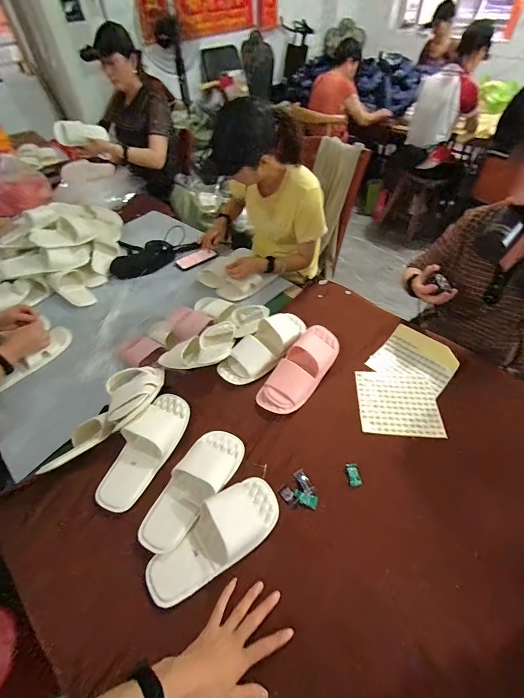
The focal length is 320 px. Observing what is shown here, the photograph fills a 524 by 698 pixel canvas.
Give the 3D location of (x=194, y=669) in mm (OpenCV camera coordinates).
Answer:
(-86, 404, 402)

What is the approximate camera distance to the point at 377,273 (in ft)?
7.444

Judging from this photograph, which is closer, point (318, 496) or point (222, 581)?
point (222, 581)

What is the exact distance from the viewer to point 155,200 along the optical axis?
5.505 ft

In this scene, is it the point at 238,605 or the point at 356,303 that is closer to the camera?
the point at 238,605

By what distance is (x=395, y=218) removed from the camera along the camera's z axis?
2501 millimetres

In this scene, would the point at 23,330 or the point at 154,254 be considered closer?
the point at 23,330

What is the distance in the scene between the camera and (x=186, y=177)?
1696mm

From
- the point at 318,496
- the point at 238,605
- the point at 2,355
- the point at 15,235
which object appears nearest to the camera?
the point at 238,605

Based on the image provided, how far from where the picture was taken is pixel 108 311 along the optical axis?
1.090 metres

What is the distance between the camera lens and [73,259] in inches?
44.61

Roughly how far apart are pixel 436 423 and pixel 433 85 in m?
2.041

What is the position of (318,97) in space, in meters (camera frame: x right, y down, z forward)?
(0.380, -1.705, 2.164)

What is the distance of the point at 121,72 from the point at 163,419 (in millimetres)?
1697

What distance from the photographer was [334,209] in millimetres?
1381

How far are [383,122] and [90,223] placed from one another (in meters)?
2.105

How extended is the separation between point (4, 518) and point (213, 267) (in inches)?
38.65

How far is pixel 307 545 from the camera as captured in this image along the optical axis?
1.788 feet

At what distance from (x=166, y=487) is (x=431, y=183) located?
2512mm

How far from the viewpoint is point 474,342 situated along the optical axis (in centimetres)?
92.9

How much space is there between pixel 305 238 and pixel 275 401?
2.178 feet

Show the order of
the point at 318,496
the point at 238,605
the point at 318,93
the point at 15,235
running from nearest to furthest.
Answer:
the point at 238,605
the point at 318,496
the point at 15,235
the point at 318,93

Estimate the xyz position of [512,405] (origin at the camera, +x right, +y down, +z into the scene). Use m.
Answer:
(0.606, 0.138, 0.773)
